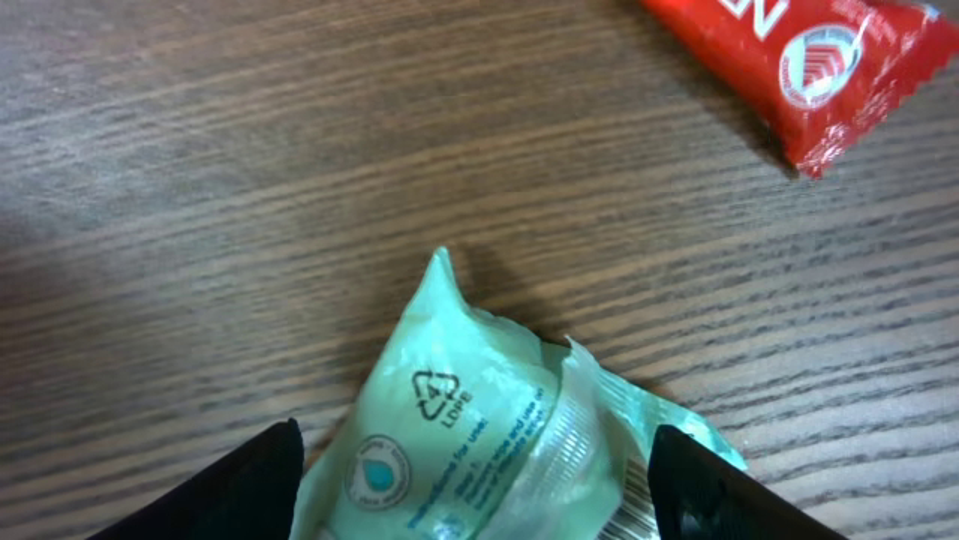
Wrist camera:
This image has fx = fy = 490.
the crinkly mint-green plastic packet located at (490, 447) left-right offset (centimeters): right by 0.3
